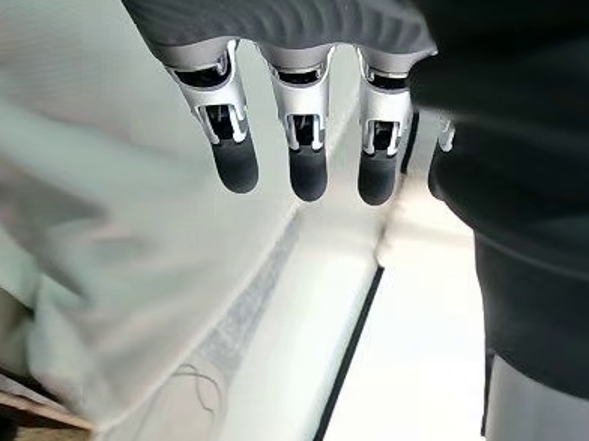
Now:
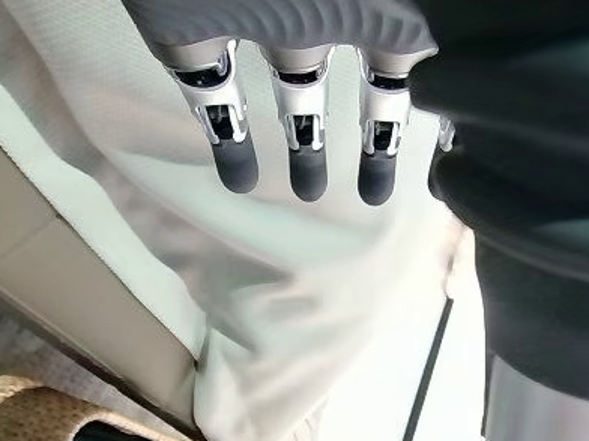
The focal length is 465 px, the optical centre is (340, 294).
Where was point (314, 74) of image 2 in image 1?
on the gripper
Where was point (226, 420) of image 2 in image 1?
[69, 374]
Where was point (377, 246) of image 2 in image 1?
hidden
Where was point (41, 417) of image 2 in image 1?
out of view
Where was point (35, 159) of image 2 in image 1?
out of view
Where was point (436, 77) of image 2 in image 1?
on the gripper
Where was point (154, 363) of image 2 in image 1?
out of view
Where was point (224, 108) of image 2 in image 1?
on the gripper
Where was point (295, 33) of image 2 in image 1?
on the gripper
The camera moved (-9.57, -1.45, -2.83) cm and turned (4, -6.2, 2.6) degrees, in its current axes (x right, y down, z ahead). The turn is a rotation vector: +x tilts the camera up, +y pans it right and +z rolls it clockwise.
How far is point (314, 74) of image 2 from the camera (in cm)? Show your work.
In image 1: it moves with the camera, so can't triangulate
Depth by eye ≈ 12.6 cm
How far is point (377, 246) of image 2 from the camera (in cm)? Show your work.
In image 1: hidden, so can't triangulate
Depth by eye ≈ 42.9 cm
